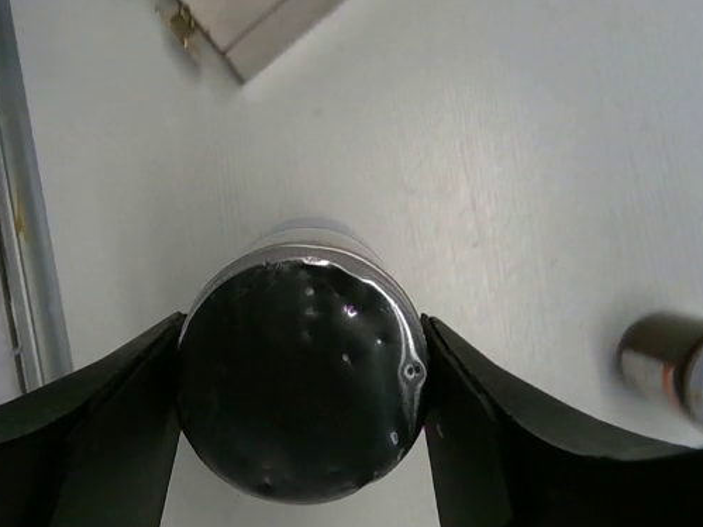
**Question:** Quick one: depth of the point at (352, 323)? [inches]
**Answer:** 4.5

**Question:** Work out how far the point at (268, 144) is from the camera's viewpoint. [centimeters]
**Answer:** 37.8

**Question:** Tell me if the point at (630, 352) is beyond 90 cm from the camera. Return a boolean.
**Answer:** false

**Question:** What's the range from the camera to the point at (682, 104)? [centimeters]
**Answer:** 36.9

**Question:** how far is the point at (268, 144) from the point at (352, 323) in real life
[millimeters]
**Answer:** 285

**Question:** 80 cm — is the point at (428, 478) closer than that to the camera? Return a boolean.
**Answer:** true

